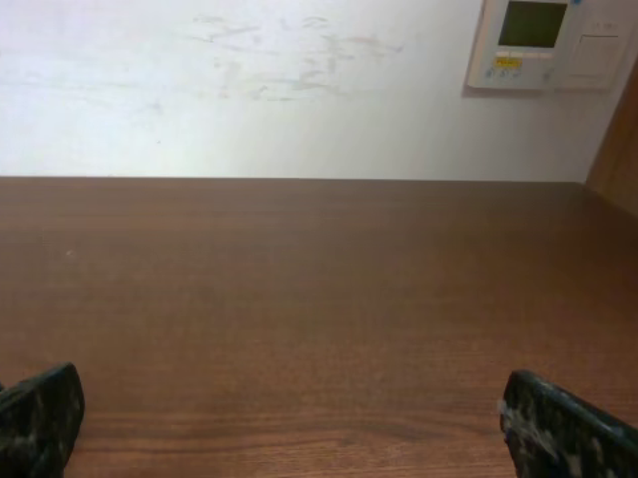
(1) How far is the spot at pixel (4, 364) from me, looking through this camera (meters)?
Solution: That's 0.297m.
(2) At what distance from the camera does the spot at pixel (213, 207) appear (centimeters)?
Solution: It's 53.6cm away.
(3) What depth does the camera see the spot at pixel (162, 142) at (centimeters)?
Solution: 57.4cm or so.
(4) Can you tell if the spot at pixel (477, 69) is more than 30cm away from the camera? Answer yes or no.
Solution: Yes
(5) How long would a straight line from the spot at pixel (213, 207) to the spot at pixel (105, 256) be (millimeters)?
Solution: roughly 151mm
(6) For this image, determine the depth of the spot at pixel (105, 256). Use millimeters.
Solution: Maybe 424mm.
